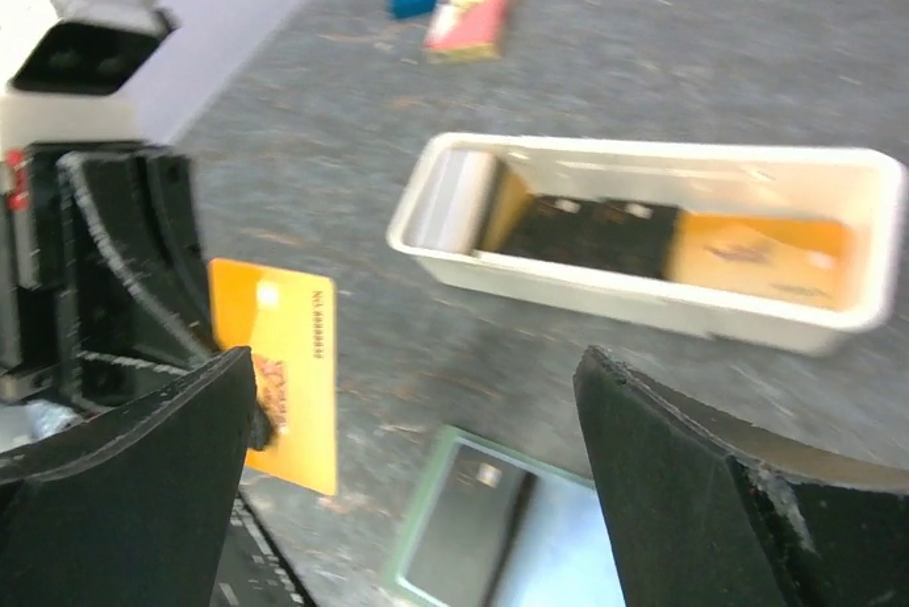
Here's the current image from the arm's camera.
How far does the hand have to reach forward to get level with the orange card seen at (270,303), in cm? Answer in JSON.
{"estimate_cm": 4.2}
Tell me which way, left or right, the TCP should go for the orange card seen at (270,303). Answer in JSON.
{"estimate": "left"}
